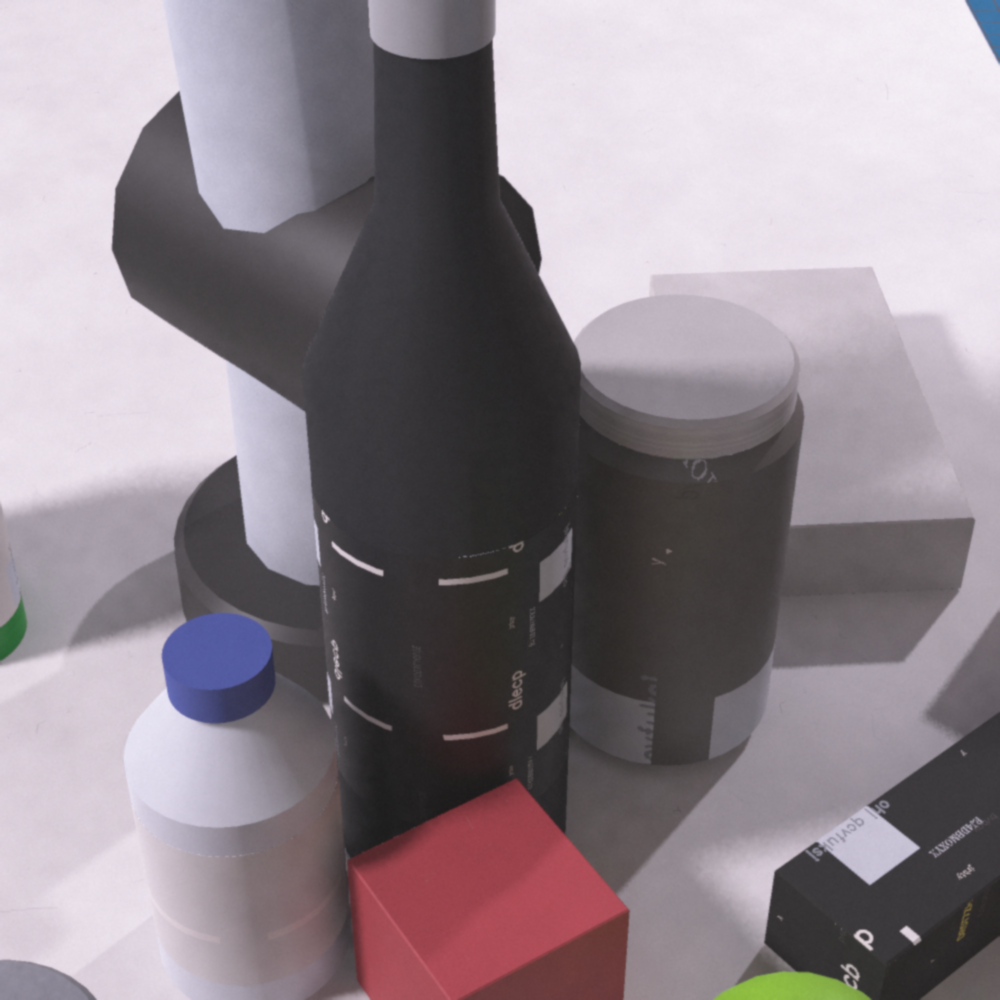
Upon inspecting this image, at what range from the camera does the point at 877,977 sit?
21.12 inches

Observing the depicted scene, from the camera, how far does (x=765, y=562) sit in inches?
23.09

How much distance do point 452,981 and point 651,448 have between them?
16.4cm

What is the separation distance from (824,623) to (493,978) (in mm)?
243

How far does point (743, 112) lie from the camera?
1.004 meters

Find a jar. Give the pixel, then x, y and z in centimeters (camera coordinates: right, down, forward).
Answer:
(680, 524), at (5.5, 0.7, 56.1)

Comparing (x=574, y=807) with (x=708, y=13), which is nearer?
(x=574, y=807)

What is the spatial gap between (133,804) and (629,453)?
0.178 m

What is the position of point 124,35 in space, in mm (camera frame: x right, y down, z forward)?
(-219, -271, 1077)

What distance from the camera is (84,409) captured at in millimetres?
797

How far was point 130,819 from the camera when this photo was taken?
620 millimetres

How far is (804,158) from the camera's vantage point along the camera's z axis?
96.5 centimetres

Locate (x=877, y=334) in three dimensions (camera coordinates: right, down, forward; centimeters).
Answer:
(15.9, -7.0, 77.7)

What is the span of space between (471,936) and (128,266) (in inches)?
9.87

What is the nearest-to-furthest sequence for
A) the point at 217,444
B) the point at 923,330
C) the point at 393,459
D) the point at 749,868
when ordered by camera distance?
1. the point at 393,459
2. the point at 749,868
3. the point at 217,444
4. the point at 923,330

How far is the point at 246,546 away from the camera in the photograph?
2.212 feet

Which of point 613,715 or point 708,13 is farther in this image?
point 708,13

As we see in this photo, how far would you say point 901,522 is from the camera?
0.684 metres
